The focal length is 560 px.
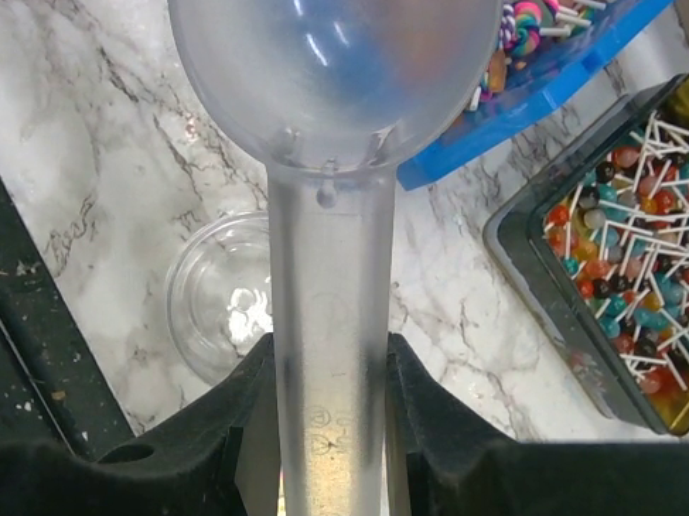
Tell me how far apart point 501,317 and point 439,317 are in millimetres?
45

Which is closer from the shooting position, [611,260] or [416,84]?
[416,84]

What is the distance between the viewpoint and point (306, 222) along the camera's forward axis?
4.17 inches

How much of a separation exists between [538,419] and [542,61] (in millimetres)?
220

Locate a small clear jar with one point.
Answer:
(218, 301)

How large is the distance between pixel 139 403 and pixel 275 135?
0.220 meters

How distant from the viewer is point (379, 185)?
0.104 metres

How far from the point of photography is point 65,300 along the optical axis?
268mm

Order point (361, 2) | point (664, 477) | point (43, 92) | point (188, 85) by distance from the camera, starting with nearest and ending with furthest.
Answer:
point (664, 477)
point (361, 2)
point (43, 92)
point (188, 85)

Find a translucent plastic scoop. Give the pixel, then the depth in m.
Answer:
(327,28), 0.097 m

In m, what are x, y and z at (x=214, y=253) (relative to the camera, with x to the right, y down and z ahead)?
(-0.068, -0.002, 0.292)

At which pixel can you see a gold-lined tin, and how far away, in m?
(668, 255), 0.375 m

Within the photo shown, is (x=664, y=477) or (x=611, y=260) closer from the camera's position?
(x=664, y=477)

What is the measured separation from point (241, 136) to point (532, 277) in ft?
0.858

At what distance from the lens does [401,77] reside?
99mm

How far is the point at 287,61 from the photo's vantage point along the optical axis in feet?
0.323

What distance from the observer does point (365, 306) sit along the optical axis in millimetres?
116

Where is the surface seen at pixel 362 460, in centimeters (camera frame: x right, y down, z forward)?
(0.4, 4.6, 12.4)

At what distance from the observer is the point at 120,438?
274mm

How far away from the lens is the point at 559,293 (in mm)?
312
